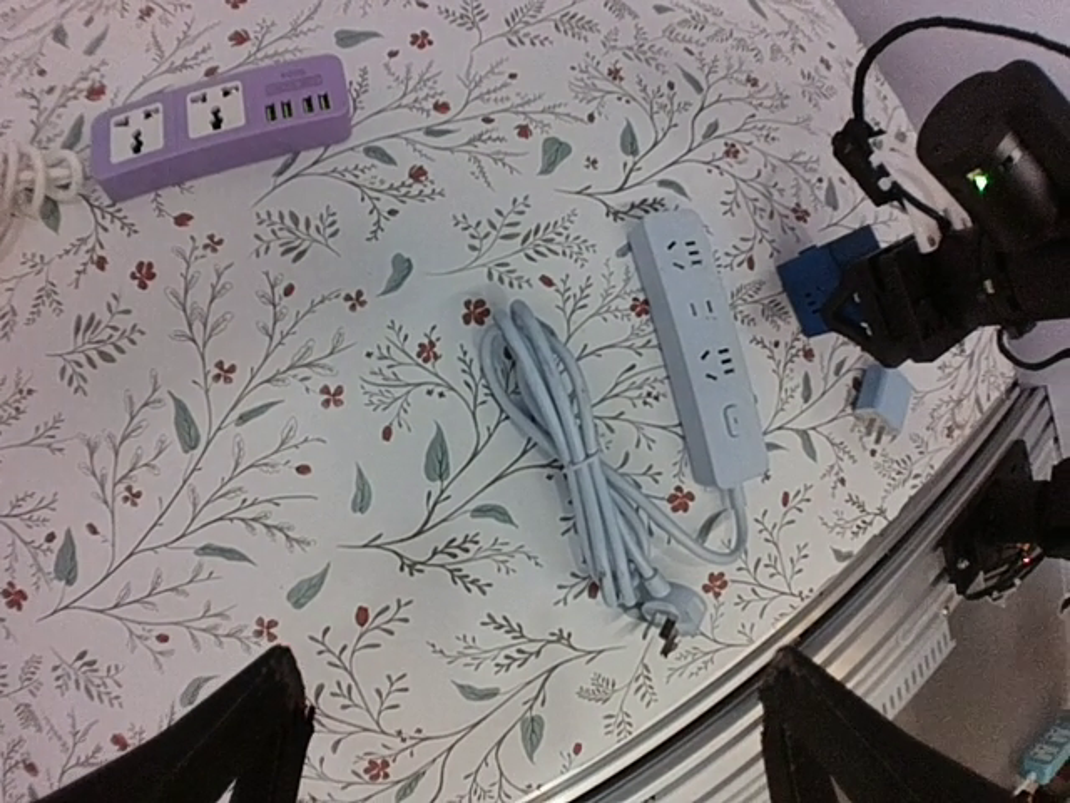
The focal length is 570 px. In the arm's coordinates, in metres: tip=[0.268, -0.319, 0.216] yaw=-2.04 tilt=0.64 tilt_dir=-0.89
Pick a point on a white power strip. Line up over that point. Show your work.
White power strip: at (671, 246)
Going straight down, the gripper lands at: (417, 546)
Gap right in the image ≈ 0.143 m
Gap up in the image ≈ 0.175 m
Image right, in the arm's axes = (cos(yaw), sin(yaw)) = (cos(-2.04), sin(-2.04)) = (-0.452, -0.892)
Image up, in the arm's axes = (-sin(yaw), cos(yaw)) = (0.892, -0.452)
Move = gap right * image right + gap up * image up = 0.143 * (-0.452, -0.892) + 0.175 * (0.892, -0.452) = (0.091, -0.207) m
New position = tip + move = (0.268, -0.319) + (0.091, -0.207) = (0.359, -0.526) m
Distance to move = sqrt(0.091^2 + (-0.207)^2) = 0.226 m
Lined up before moving (within 0.02 m)? 0.226 >= 0.02, so no
